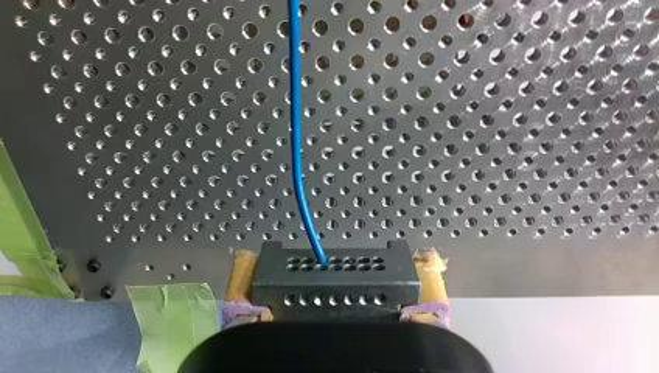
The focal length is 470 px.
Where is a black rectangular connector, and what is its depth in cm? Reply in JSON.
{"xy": [334, 283], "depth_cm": 10.1}
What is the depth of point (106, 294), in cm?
38.7
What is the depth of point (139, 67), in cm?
27.8
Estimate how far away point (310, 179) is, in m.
0.321
